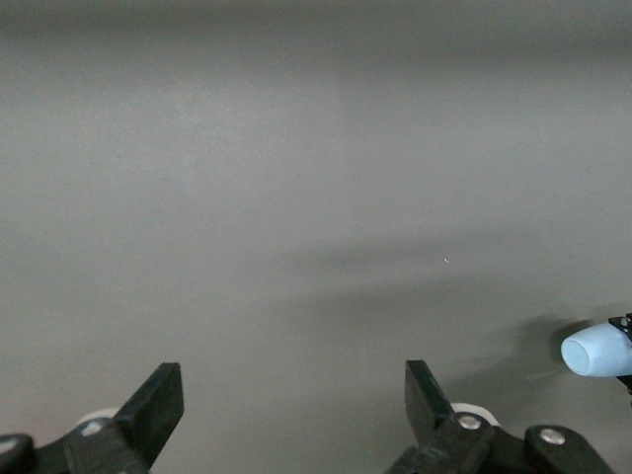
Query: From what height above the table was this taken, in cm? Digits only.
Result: 53.2
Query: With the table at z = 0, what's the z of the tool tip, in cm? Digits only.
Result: 38.0
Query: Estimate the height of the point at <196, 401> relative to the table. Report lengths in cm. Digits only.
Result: 0.0
